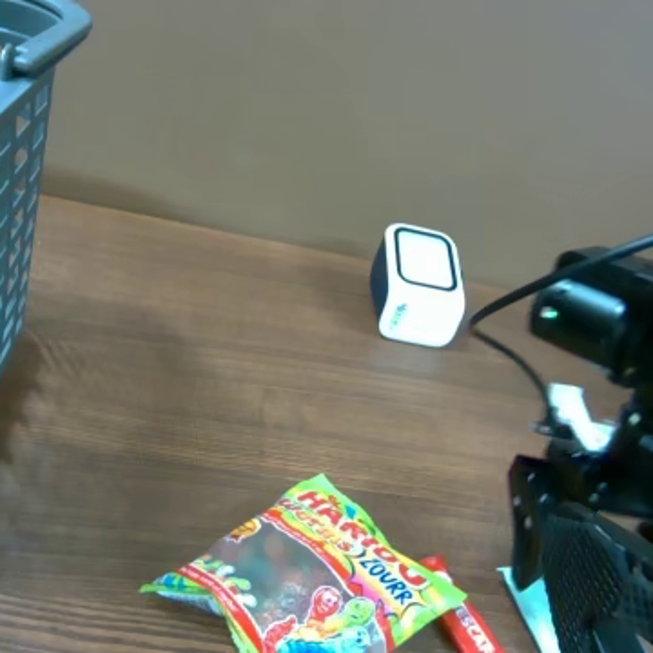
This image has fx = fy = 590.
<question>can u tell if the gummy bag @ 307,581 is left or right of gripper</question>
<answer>right</answer>
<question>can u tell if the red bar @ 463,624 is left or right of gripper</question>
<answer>right</answer>
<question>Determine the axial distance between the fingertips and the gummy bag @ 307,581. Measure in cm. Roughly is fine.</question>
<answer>19 cm</answer>
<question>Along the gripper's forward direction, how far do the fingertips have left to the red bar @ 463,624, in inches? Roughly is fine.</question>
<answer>8 in</answer>
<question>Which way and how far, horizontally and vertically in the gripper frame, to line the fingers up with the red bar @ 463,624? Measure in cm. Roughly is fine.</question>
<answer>14 cm to the right; 28 cm down</answer>
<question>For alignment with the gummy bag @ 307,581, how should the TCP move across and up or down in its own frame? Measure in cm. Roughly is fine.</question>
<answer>3 cm to the right; 23 cm down</answer>
